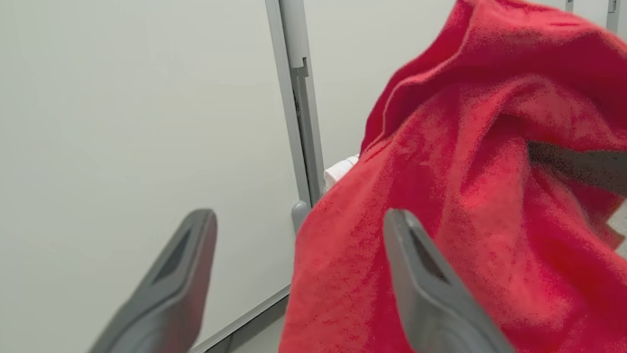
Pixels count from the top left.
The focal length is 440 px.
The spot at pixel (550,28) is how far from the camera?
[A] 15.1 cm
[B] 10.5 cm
B

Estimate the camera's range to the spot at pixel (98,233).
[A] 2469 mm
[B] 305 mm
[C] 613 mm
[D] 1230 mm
C

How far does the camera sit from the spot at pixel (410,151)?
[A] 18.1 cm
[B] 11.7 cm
B

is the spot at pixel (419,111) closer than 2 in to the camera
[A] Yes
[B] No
B

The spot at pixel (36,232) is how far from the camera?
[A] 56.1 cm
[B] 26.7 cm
A

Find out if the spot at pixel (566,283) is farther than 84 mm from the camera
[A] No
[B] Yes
B

